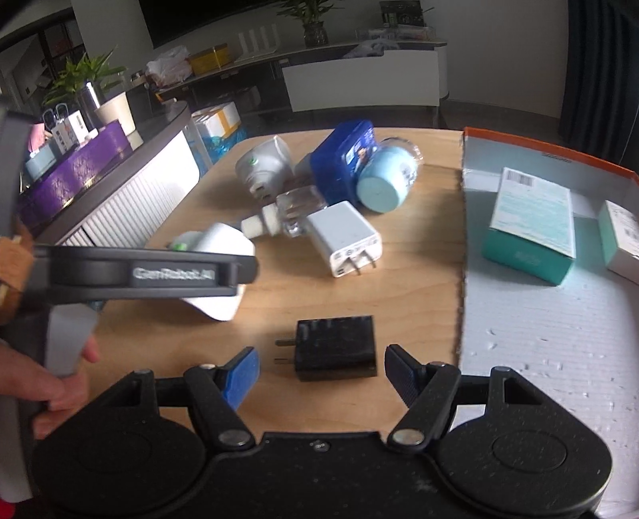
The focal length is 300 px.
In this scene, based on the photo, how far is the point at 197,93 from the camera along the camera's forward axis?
3.938 feet

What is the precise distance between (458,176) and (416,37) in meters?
1.09

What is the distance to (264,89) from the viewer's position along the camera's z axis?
1.33m

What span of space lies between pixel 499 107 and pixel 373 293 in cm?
161.5

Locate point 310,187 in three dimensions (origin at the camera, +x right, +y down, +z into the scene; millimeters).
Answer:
(-11, -84, 256)

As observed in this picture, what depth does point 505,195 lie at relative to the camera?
19.7 cm

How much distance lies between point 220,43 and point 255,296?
65.77 inches

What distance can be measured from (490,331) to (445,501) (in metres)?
0.15

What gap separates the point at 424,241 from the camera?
8.86 inches

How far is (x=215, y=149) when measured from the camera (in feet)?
3.57

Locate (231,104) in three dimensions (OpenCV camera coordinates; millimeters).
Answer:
(-415, -807, 1137)

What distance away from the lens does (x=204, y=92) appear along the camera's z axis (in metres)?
1.19

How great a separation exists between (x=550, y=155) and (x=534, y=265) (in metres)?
0.16

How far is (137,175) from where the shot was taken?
47.9 cm

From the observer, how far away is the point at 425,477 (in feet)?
0.15

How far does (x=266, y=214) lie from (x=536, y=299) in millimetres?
219

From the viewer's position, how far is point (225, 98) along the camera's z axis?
46.97 inches

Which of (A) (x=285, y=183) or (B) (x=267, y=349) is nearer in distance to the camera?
(B) (x=267, y=349)

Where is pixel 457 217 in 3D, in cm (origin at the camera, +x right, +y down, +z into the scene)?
(11.7, -5.6, 23.7)

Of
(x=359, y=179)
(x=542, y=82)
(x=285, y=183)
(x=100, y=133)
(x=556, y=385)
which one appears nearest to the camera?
(x=556, y=385)

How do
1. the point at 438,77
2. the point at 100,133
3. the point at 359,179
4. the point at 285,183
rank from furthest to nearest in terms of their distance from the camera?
the point at 438,77 > the point at 100,133 > the point at 285,183 > the point at 359,179

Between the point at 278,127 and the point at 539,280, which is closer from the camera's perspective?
the point at 539,280
